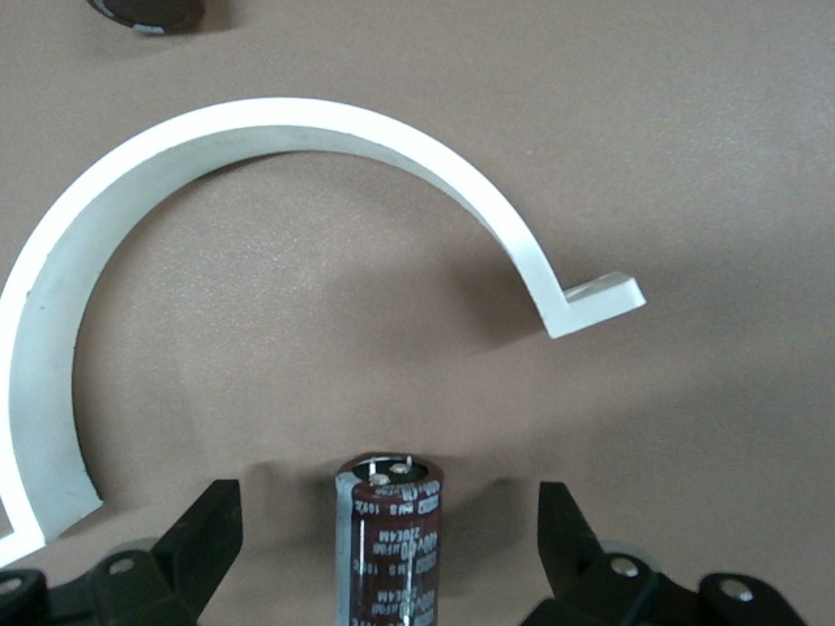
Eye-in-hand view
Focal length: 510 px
### Are my finger tips less than 9 cm off from the upright electrolytic capacitor? Return a boolean.
True

